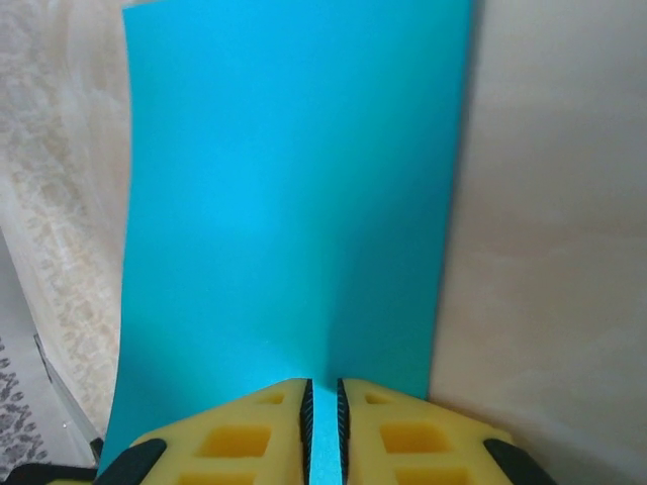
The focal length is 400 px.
I'm the arm. In my wrist camera, how far is the teal sheet at (295, 123) above or below where I'm pointing in cm? Answer in a sentence.
To line the gripper up with the teal sheet at (295, 123) in its own frame, it must move 6.0 cm up.
How far ahead of the fingertips is the teal sheet at (295, 123), measured along the gripper's pointing direction in cm? Answer in a sentence.
In the gripper's forward direction, the gap from the tips to the teal sheet at (295, 123) measures 1.2 cm.
what sideways move puts the gripper in line with the teal sheet at (295, 123) in cm? Answer in a sentence.
In the left-right direction, the teal sheet at (295, 123) is displaced from the claw by 0.6 cm to the left.
